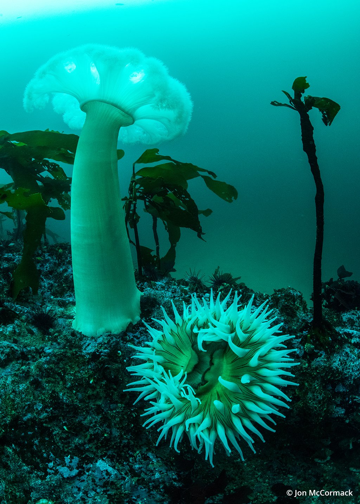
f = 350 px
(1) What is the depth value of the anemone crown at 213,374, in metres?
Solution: 0.438 metres
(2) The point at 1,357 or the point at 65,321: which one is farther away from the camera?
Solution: The point at 65,321
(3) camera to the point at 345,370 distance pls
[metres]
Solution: 0.503 metres
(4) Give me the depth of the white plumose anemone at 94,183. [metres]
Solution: 0.554 metres
